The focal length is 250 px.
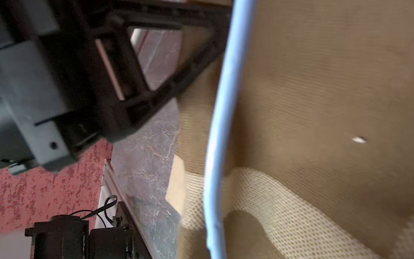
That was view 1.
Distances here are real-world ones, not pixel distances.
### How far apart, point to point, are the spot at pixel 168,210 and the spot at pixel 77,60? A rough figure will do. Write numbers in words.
Two hundred sixty millimetres.

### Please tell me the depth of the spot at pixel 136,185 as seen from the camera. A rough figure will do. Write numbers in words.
Four hundred seventy millimetres.

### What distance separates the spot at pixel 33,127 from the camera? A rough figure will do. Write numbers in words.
One hundred ten millimetres.

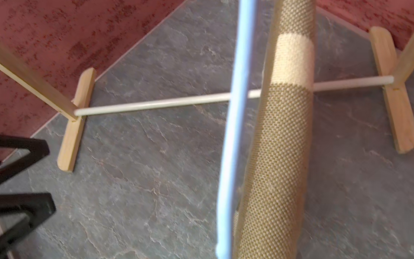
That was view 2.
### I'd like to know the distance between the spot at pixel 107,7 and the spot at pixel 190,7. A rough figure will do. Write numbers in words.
One hundred eighty-two millimetres.

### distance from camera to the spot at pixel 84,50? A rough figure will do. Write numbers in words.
Five hundred ninety-seven millimetres.

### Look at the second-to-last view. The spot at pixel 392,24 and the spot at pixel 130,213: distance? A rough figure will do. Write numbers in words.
Four hundred eighty-three millimetres.

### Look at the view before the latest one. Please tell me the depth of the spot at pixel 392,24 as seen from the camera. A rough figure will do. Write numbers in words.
Ninety-eight millimetres.

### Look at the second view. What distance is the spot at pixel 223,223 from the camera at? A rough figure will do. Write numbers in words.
Seventy-seven millimetres.

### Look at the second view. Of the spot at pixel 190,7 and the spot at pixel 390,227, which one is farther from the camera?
The spot at pixel 190,7.

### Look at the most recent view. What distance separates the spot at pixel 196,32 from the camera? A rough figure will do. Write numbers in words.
Five hundred seventy-four millimetres.

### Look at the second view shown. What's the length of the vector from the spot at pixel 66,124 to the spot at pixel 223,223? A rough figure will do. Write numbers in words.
Five hundred fifty-seven millimetres.

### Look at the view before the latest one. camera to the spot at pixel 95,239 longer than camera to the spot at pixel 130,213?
No.

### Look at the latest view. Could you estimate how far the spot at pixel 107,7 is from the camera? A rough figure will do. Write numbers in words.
Five hundred eighty-two millimetres.

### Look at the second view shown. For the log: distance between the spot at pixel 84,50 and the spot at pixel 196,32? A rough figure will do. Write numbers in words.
Two hundred fifty-seven millimetres.

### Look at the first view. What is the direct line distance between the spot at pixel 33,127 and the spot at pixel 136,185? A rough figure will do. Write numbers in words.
Three hundred seventy-eight millimetres.

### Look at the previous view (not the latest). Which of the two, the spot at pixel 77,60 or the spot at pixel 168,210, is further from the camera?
The spot at pixel 168,210.

